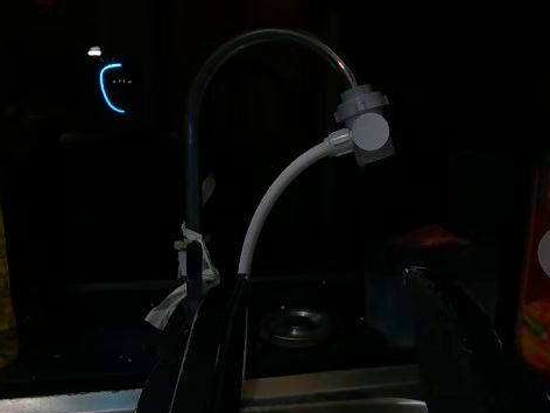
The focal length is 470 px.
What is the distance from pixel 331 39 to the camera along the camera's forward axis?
0.523m

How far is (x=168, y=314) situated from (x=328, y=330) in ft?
0.591

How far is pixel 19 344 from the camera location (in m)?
0.473

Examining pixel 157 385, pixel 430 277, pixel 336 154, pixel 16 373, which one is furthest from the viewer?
pixel 16 373

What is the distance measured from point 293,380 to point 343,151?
23.9 cm

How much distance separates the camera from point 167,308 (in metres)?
0.447

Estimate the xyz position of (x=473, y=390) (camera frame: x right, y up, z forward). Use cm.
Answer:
(3.0, -2.7, 6.8)

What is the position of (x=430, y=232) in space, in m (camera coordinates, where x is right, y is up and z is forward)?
(0.177, -0.029, 0.528)

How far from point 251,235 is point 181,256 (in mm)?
97

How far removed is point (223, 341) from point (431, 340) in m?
0.040

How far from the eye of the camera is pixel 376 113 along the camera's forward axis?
1.217 ft

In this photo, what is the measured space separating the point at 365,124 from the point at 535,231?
19.9 cm

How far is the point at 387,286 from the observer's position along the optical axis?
0.511 meters

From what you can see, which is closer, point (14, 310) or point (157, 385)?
point (157, 385)

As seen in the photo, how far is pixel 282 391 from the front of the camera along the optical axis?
0.457 meters

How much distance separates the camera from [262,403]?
1.471 feet

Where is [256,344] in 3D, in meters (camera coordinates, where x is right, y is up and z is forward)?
(-0.019, -0.150, 0.508)

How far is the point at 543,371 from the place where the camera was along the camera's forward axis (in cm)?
43.4

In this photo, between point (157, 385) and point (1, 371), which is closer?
point (157, 385)

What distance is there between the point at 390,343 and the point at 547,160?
0.811ft

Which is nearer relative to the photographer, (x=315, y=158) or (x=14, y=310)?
(x=315, y=158)

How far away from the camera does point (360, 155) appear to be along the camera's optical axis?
1.245 feet

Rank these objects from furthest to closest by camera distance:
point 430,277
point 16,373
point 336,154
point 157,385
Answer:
point 16,373, point 336,154, point 430,277, point 157,385
